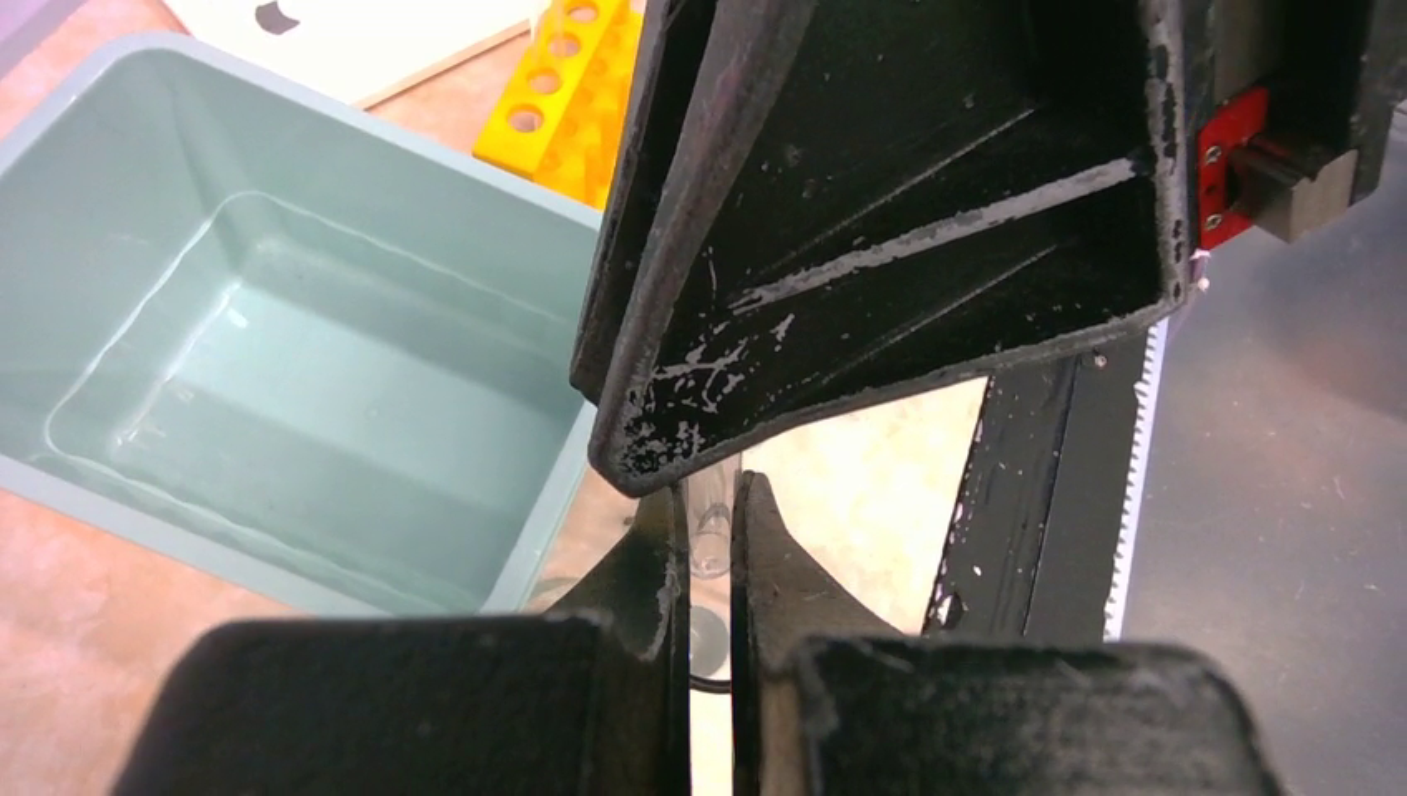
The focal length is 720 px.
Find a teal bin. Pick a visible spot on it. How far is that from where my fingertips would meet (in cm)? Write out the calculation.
Where the fingertips would meet: pixel (715, 491), depth ≈ 14.9 cm
Teal bin: pixel (291, 286), depth ≈ 45.6 cm
Ahead = object depth − fingertip depth = 45.6 − 14.9 = 30.7 cm
Right of the fingertips ≈ -27.2 cm
Down from the fingertips ≈ -9.1 cm
Total distance = √(ahead² + right² + down²) = √(30.7² + (-27.2)² + (-9.1)²) = 42.0 cm
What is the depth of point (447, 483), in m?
0.432
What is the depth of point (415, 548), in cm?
41.6
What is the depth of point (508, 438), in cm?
44.9
